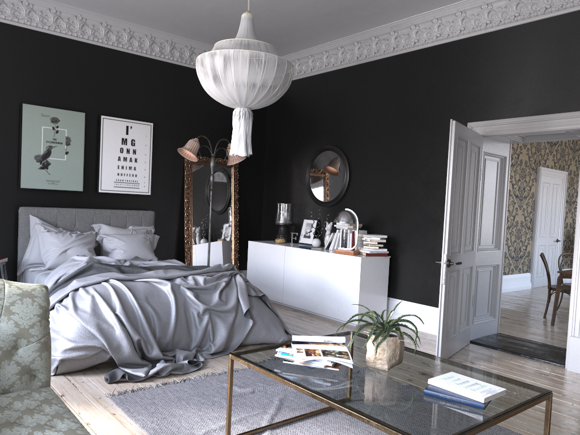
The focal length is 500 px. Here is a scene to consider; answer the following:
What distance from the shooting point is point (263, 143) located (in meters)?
8.73

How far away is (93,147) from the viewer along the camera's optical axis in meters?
6.88

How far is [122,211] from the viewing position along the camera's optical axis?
7.05 meters

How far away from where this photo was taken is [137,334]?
4.30m

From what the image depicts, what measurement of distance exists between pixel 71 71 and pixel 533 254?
9.17 meters

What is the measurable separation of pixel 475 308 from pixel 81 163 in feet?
17.7

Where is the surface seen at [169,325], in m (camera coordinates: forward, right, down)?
(4.63, -1.11, 0.91)

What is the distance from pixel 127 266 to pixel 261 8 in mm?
3555

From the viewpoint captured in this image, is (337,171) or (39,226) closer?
(39,226)

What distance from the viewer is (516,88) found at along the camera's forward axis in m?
5.38

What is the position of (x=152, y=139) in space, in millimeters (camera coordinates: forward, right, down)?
(7366, -2015, -1298)

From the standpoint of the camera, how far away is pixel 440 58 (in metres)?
6.10

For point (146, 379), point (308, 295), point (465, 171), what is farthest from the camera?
point (308, 295)

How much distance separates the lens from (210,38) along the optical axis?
751 centimetres

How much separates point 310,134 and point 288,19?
72.7 inches

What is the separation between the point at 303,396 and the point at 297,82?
5.60m

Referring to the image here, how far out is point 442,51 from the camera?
608 cm

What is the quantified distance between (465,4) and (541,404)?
4324 millimetres

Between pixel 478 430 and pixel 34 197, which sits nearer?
pixel 478 430

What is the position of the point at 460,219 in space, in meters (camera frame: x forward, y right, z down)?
(5.20, 1.76, -0.08)

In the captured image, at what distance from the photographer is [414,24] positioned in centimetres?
629

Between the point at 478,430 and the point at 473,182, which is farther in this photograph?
the point at 473,182

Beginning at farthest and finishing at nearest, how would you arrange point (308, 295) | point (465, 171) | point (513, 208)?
point (513, 208), point (308, 295), point (465, 171)
